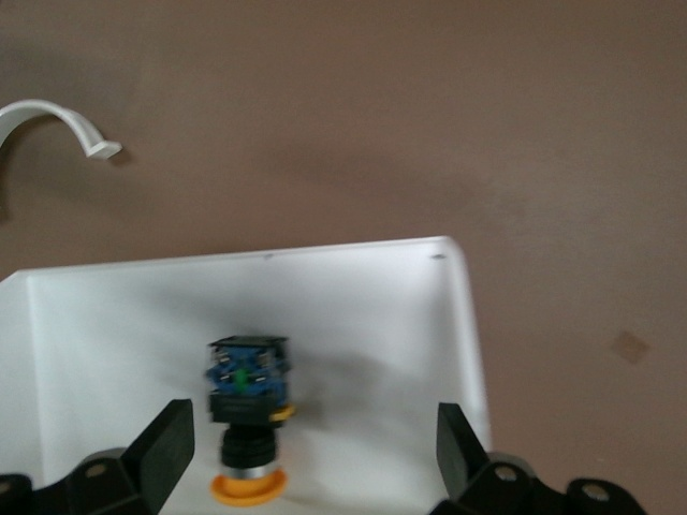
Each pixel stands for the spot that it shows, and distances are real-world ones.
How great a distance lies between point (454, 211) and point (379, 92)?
0.468 ft

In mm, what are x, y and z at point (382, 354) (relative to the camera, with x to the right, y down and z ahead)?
(20, 53, 229)

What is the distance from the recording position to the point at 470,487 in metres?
0.102

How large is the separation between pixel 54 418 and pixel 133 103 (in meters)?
0.341

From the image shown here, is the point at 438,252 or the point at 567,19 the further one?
the point at 567,19

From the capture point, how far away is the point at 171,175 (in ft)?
1.495

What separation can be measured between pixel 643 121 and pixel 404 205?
0.774ft

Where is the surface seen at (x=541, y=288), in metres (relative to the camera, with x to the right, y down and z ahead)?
(0.193, 0.029, 0.408)

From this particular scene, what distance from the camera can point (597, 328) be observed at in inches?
15.84

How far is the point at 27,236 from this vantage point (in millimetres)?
484

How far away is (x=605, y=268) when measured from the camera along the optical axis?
398 millimetres

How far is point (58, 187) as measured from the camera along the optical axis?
475 millimetres

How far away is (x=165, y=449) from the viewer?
0.127 metres

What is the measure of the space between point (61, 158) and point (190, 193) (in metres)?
0.164

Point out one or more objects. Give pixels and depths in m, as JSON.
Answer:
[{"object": "yellow button", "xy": [248, 413], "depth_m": 0.203}]

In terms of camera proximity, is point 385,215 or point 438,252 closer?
point 438,252

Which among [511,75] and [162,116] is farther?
[162,116]

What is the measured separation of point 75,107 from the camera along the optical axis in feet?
1.538
